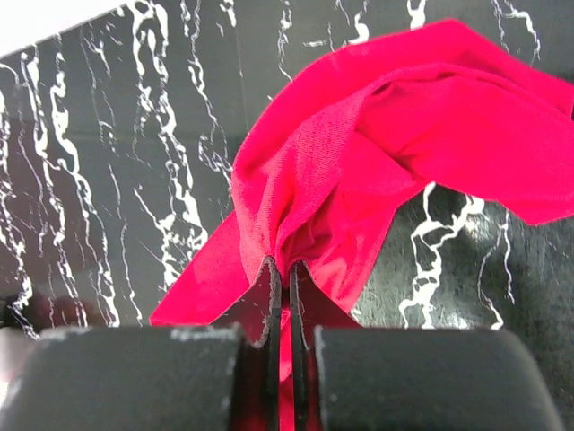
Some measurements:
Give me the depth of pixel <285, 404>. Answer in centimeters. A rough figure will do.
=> Approx. 10 centimeters
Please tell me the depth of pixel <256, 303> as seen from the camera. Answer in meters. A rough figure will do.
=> Approx. 0.09 meters
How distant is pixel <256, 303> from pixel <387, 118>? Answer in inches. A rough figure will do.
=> Approx. 5 inches
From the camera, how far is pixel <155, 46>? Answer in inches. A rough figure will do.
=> Approx. 11 inches
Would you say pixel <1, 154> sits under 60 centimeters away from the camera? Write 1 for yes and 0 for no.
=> 1
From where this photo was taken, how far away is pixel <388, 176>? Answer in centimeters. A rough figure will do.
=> Approx. 18 centimeters
